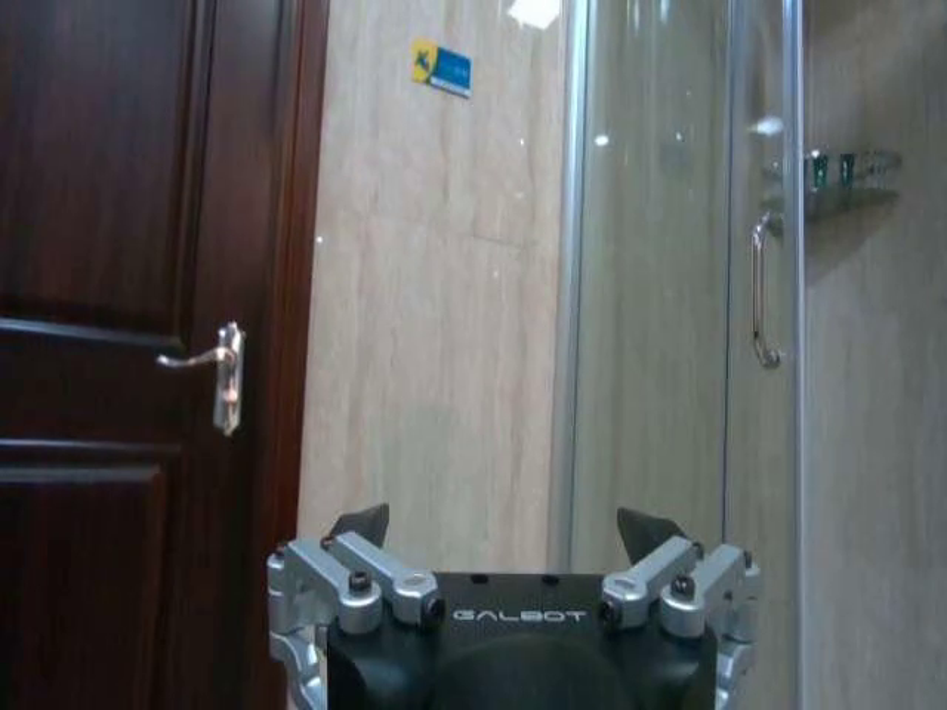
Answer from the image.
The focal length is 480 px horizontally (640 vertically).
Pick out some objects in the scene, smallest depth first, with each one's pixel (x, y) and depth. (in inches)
- glass shower door: [679, 372]; 29.4 in
- dark brown wooden door: [157, 157]; 31.3 in
- blue and yellow sticker: [438, 67]; 36.1 in
- small green glass: [847, 163]; 49.7 in
- glass corner shelf: [836, 182]; 49.8 in
- small green glass: [820, 163]; 50.8 in

